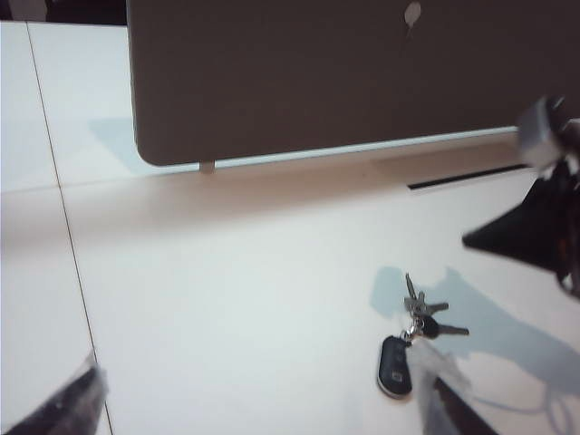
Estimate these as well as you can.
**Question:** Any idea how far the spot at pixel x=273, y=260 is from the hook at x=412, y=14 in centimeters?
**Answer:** 43.3 cm

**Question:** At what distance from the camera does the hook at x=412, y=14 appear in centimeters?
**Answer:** 62.8 cm

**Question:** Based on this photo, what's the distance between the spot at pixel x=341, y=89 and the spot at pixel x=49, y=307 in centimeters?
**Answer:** 49.4 cm

